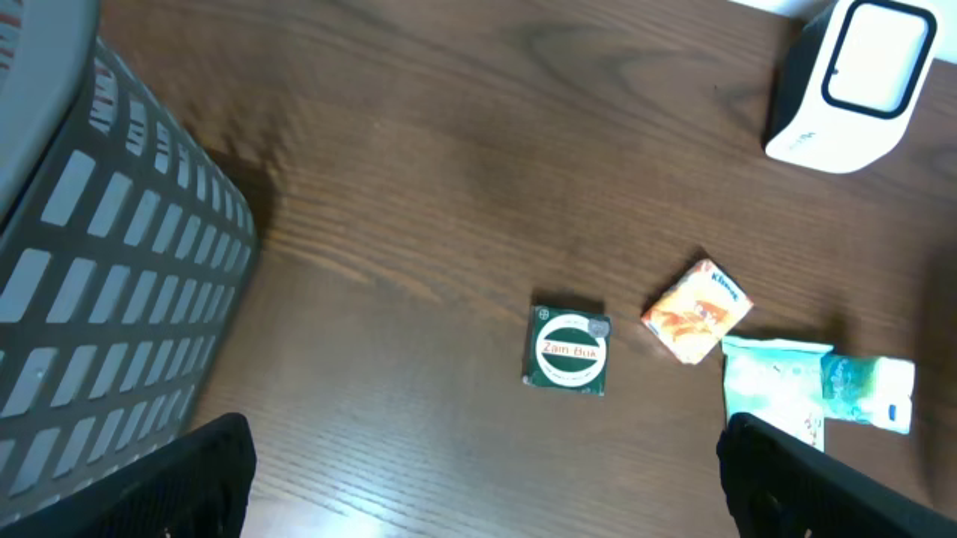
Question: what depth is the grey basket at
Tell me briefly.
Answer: That's 0.212 m.

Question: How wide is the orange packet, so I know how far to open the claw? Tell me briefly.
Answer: 0.075 m

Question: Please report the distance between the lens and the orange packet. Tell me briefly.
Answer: Maybe 0.389 m.

